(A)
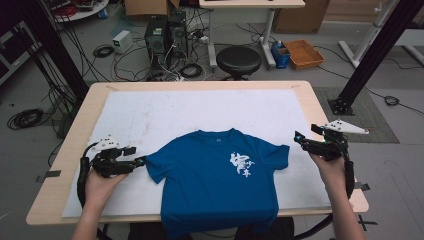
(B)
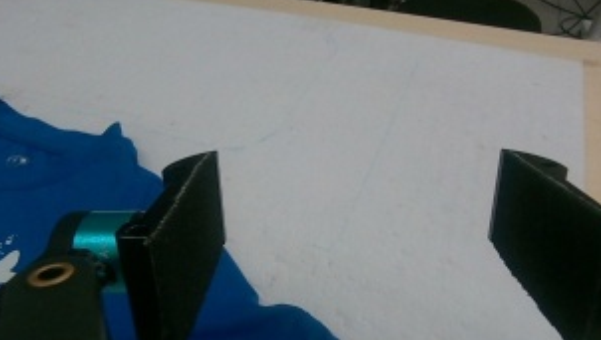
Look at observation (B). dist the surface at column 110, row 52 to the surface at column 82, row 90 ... 6.1 centimeters
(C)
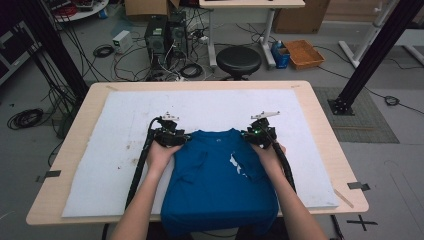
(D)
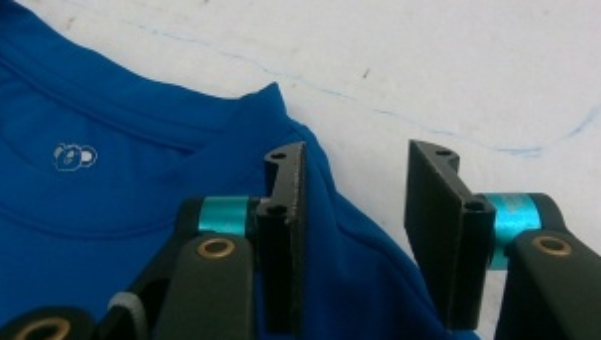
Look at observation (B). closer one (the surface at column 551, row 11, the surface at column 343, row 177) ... the surface at column 343, row 177
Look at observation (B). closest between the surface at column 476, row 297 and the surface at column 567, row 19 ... the surface at column 476, row 297
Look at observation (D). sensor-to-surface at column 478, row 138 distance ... 13.8 centimeters
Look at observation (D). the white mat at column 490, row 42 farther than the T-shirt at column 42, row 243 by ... 2.6 centimeters
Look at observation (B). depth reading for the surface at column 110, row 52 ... 39.9 centimeters
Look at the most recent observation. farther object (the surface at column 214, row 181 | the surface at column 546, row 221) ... the surface at column 214, row 181
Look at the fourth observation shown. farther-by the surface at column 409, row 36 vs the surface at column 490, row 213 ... 8.9 centimeters
